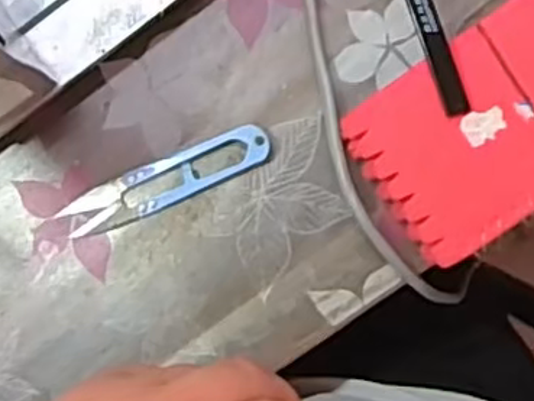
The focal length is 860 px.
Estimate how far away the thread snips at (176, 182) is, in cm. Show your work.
Edge pixels: (61, 221), (266, 132)
Actual size ≈ 10.4 cm
Size in the image = √((266 - 61)² + (221 - 132)²) = 223 px
Distance from the camera = focal length · actual size / size in the image = 860 · 10.4 / 223 = 40.1 cm
